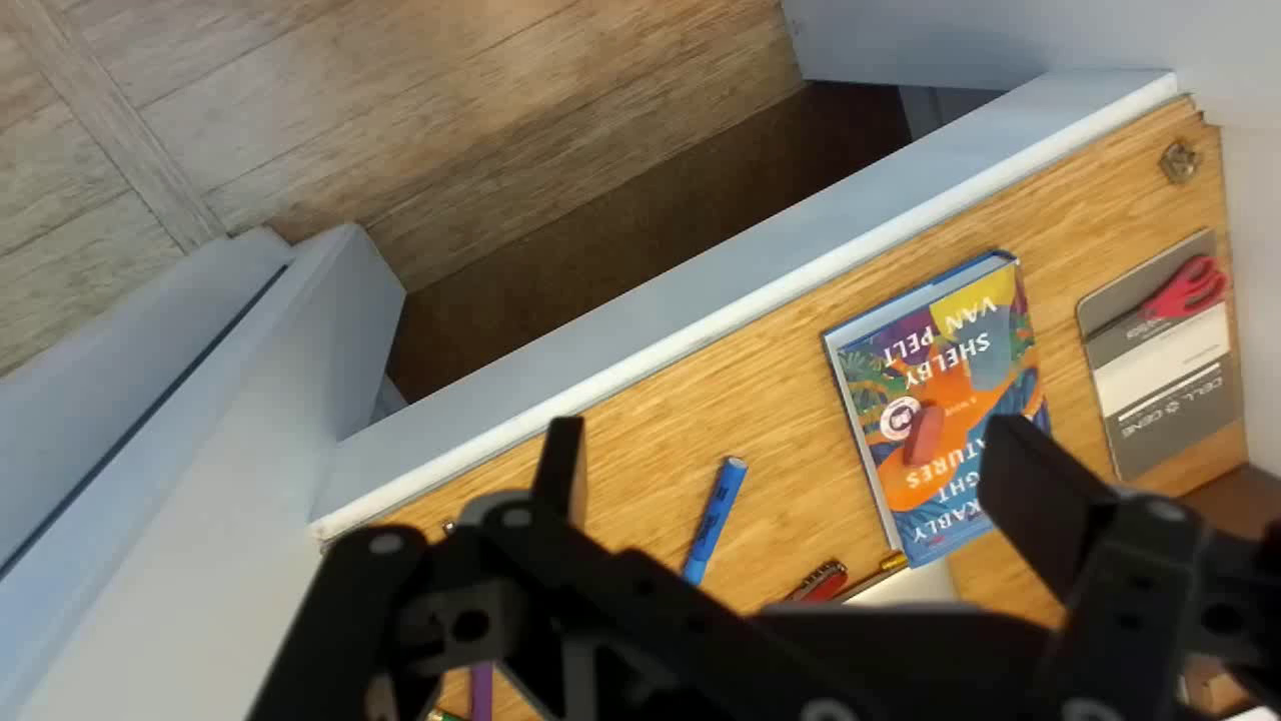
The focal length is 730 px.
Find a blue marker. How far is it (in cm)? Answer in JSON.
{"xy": [732, 474], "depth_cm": 59.5}
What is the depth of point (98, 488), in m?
0.448
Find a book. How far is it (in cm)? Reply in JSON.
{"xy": [936, 351], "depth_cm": 57.0}
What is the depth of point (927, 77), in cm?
92.6
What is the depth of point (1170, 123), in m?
0.583
